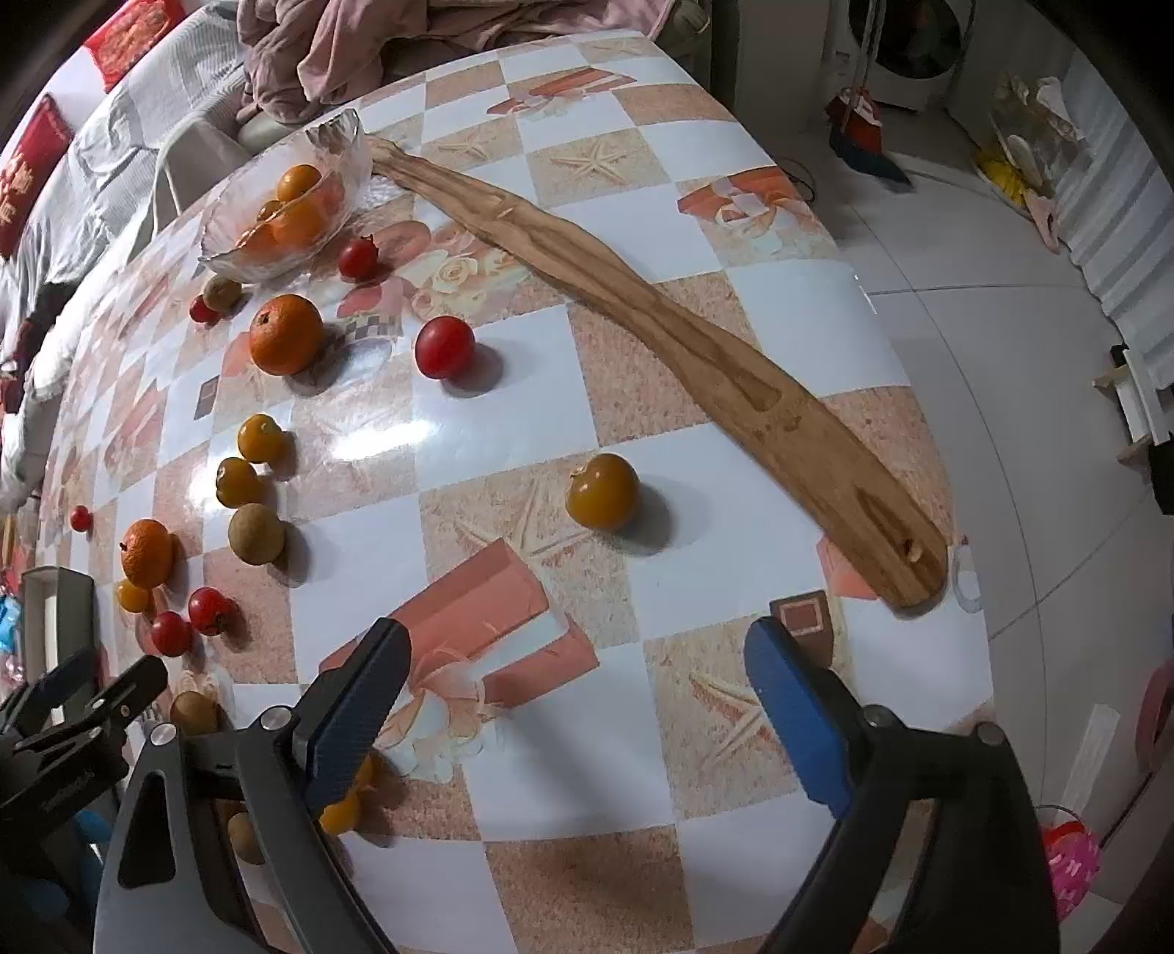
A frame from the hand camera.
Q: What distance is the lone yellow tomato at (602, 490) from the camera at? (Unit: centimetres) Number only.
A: 13
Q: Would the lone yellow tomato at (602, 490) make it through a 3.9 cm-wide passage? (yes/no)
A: Yes
